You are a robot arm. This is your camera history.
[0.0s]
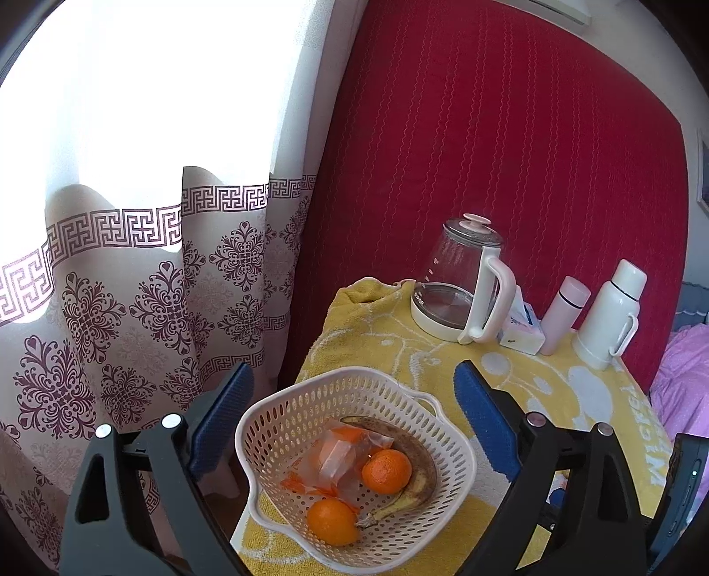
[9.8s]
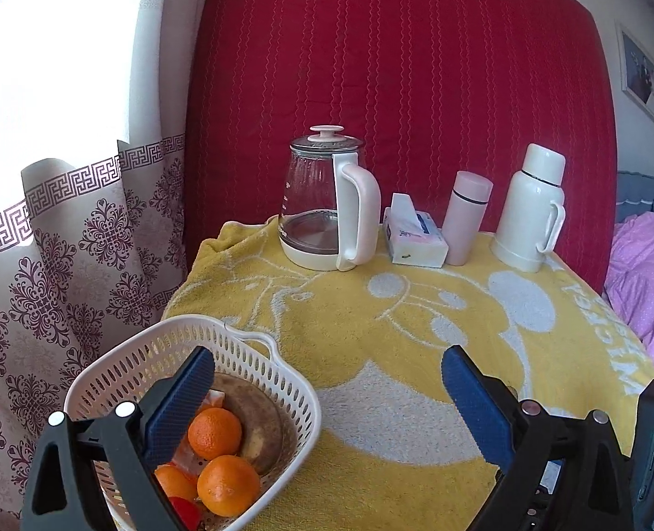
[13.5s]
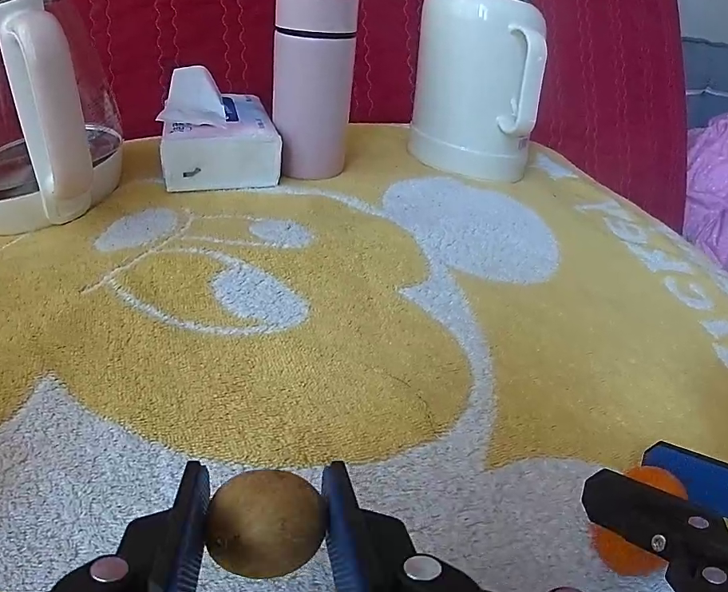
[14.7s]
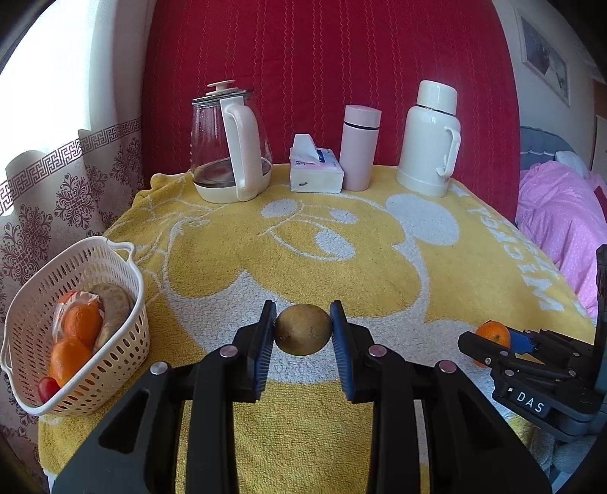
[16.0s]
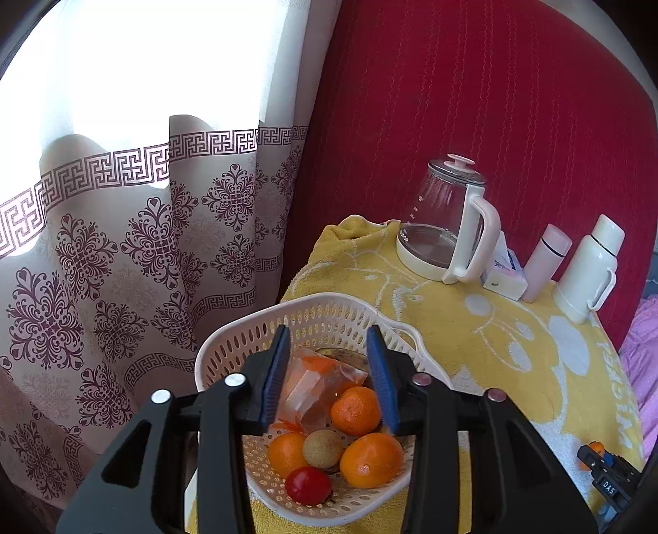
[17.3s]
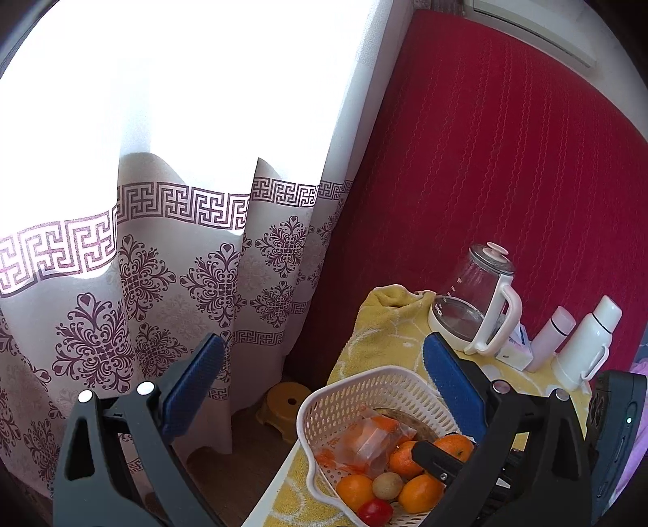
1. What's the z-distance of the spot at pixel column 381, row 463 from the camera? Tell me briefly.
17.3 cm or so.
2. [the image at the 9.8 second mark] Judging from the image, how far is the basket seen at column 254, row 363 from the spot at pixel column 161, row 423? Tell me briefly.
approx 15.2 cm
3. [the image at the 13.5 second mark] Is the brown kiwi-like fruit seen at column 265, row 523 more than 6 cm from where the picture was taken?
yes
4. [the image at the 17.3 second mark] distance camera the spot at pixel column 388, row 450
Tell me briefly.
I'd estimate 18.0 cm.
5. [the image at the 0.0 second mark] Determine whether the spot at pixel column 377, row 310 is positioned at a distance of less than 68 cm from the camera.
yes
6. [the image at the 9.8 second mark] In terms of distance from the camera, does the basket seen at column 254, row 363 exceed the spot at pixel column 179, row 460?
yes
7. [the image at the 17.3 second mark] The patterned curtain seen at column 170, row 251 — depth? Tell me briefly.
Somewhere near 31.2 cm.
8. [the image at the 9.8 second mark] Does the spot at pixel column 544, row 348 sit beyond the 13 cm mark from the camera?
yes
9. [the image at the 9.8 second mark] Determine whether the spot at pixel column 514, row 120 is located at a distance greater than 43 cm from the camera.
yes
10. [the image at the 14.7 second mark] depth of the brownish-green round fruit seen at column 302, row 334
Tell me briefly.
10.1 cm, roughly.
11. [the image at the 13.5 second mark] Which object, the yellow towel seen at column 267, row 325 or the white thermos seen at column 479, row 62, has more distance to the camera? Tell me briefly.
That would be the white thermos.
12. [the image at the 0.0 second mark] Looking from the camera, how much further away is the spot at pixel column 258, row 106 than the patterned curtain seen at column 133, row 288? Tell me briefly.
About 17.4 cm.
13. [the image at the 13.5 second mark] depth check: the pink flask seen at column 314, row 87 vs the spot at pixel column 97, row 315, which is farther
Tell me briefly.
I'd go with the pink flask seen at column 314, row 87.
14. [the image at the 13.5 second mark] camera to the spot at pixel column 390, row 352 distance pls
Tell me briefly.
Its depth is about 23.3 cm.
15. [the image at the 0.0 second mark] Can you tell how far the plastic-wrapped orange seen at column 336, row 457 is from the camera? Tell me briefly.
18.8 cm from the camera.
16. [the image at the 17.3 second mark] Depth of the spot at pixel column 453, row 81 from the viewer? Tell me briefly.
68.0 cm from the camera.
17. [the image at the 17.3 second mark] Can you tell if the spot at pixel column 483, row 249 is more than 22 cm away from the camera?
yes
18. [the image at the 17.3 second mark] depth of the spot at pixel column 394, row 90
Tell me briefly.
About 78.7 cm from the camera.
